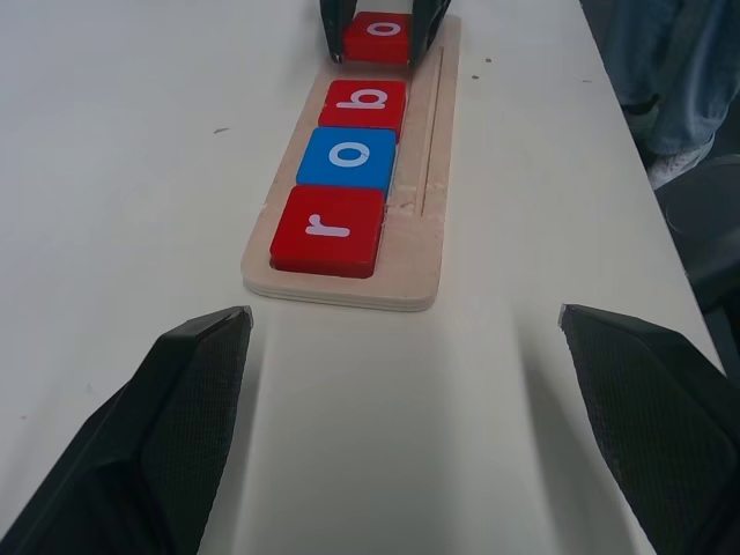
Query: which is nearer, the surface at 419,177 or the surface at 161,346
Result: The surface at 161,346.
Query: Report the depth value at the surface at 665,246. Use m.
Result: 0.151 m.
Query: What's the straight distance from the surface at 459,287 over to the surface at 417,421? Use m.
Result: 0.045 m.
Query: Farther one, the surface at 230,325 or the surface at 719,399?
Result: The surface at 230,325.
Query: So which is further, the surface at 417,421 or the surface at 459,287?
Result: The surface at 459,287.
Query: How far does the surface at 719,399 sit from the surface at 161,346? Use m.
Result: 0.084 m.
Query: Estimate the true distance between the surface at 665,246 and the surface at 230,325. Use m.
Result: 0.140 m.
